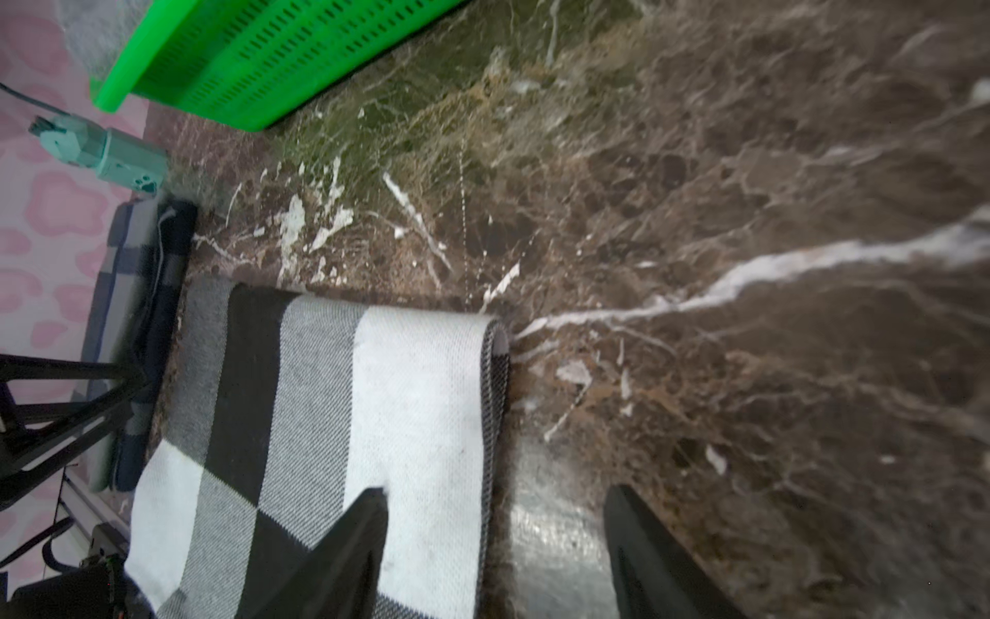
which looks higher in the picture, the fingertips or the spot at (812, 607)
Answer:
The fingertips.
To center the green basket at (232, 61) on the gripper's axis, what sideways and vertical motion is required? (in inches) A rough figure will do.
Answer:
Left: 7 in; up: 5 in.
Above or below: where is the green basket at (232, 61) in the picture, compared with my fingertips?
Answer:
Above.
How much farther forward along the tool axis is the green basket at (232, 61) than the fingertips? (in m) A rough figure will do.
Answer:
Approx. 0.20 m.
